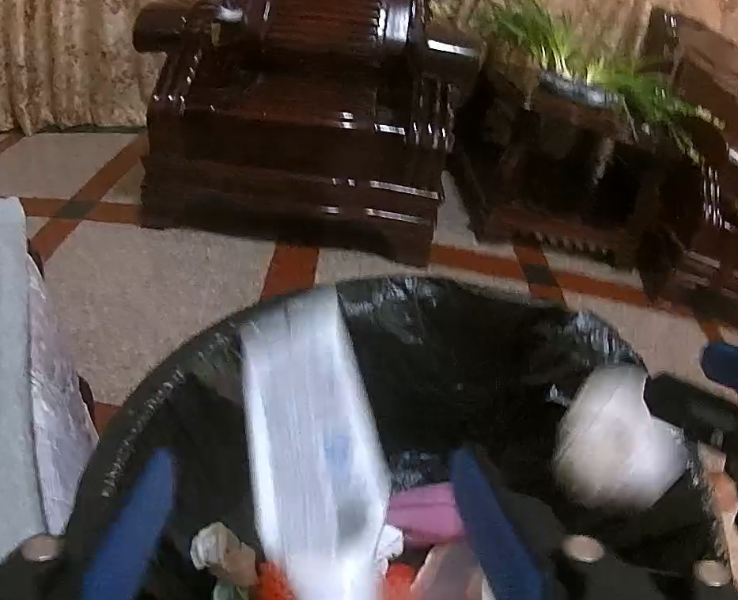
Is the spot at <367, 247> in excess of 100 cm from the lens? yep
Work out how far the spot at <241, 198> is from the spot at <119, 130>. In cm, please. 110.8 cm
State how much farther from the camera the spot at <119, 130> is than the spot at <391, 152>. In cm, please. 69.3 cm
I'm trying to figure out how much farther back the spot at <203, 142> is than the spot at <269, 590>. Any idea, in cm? 88.6 cm
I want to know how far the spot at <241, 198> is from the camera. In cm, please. 122.0 cm
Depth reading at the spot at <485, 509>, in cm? 9.5 cm
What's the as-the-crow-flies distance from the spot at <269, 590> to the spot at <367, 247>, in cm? 116.0 cm
